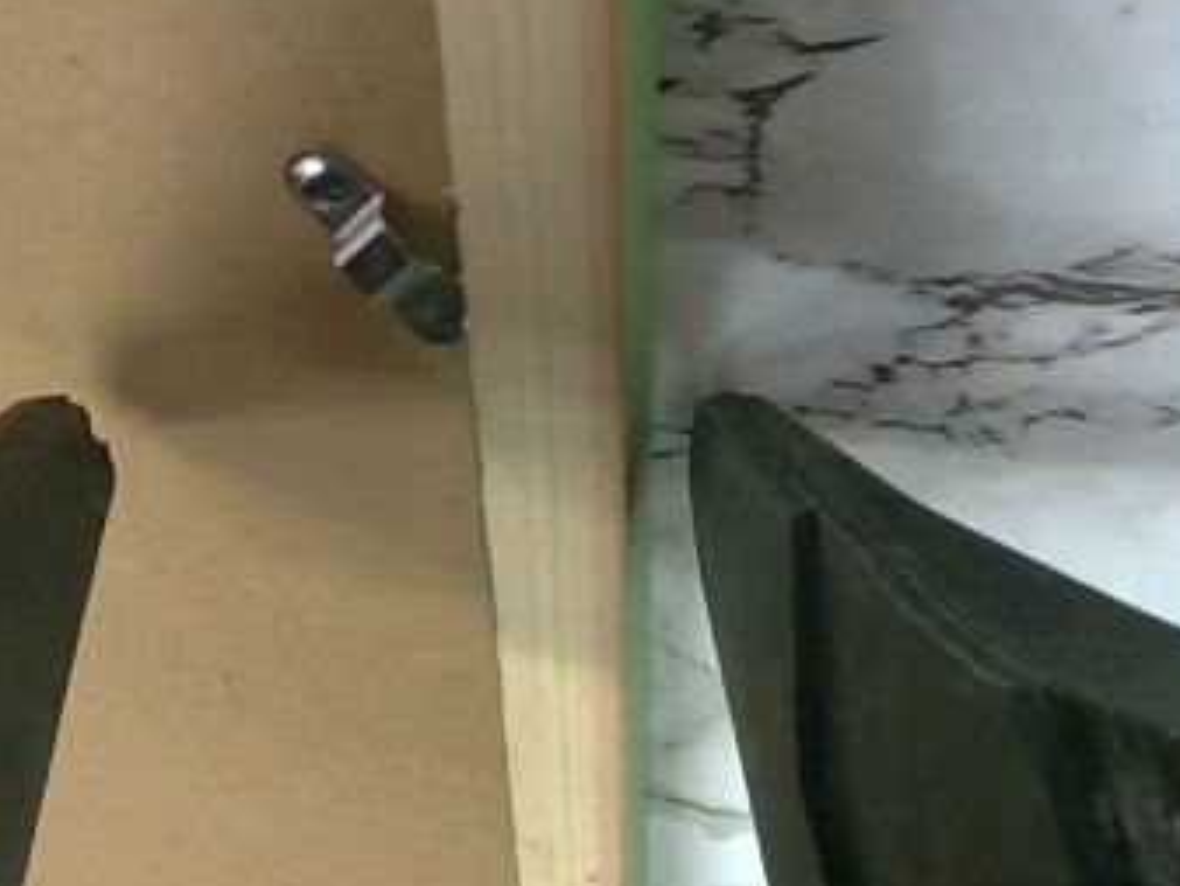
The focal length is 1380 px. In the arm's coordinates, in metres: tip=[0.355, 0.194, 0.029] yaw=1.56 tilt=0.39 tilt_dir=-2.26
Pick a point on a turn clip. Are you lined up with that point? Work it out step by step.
Turn clip: pixel (379, 250)
Where the gripper would land: (398, 419)
Offset right in the image ~ 0.002 m
Offset up in the image ~ 0.027 m
Image right, in the arm's axes = (cos(yaw), sin(yaw)) = (cos(1.56), sin(1.56)) = (0.011, 1.000)
Image up, in the arm's axes = (-sin(yaw), cos(yaw)) = (-1.000, 0.011)
Move = offset right * image right + offset up * image up = 0.002 * (0.011, 1.000) + 0.027 * (-1.000, 0.011) = (-0.027, 0.002) m
New position = tip + move = (0.355, 0.194) + (-0.027, 0.002) = (0.328, 0.196) m
Distance to move = sqrt((-0.027)**2 + 0.002**2) = 0.027 m
Lined up (within 0.02 m)? 0.027 >= 0.02, so no
